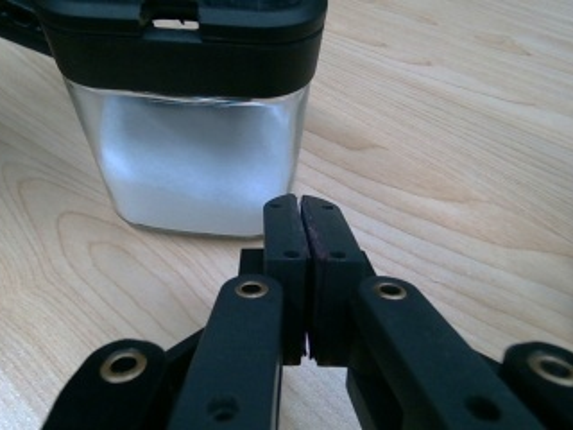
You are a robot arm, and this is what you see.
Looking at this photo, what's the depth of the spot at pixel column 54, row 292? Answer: 13.2 centimetres
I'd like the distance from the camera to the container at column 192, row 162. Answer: 11.9 centimetres
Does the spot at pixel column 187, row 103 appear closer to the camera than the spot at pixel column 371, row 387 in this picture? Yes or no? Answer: no
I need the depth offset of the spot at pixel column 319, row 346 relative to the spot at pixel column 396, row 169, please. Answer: -10.7 centimetres
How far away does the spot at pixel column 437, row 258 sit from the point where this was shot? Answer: 15.7 centimetres
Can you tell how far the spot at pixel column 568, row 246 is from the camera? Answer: 16.7 centimetres
